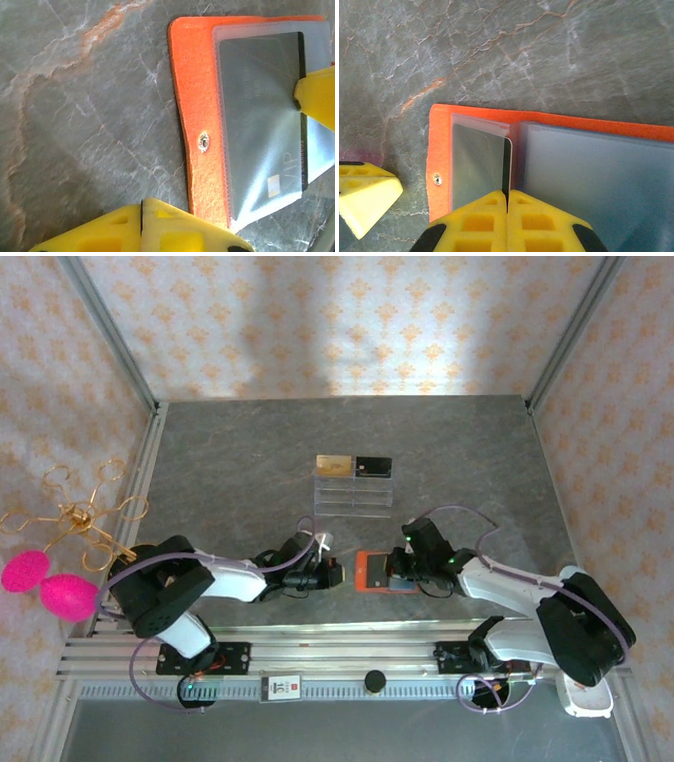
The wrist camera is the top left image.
wrist frame vert delta from the gripper axis to the dark card @ (262,117) ... up 0.4 inches
the dark card @ (262,117) left or right of hand ... right
the dark card @ (262,117) distance to camera ... 5.4 inches
